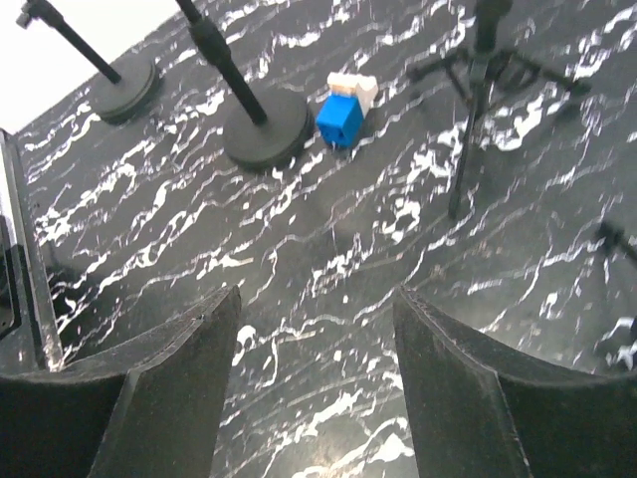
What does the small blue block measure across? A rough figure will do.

2 inches

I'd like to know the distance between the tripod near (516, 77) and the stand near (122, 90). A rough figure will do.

20 inches

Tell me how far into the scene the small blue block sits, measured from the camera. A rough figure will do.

15 inches

